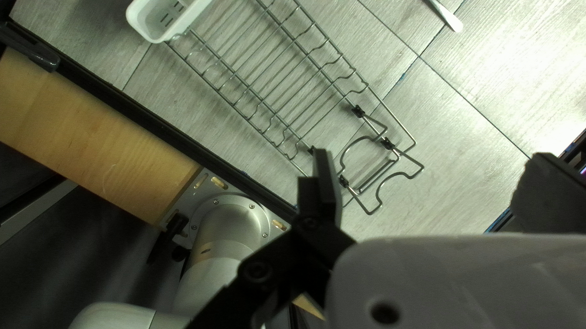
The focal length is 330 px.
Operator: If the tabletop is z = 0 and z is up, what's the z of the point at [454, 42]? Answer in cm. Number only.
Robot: 0.0
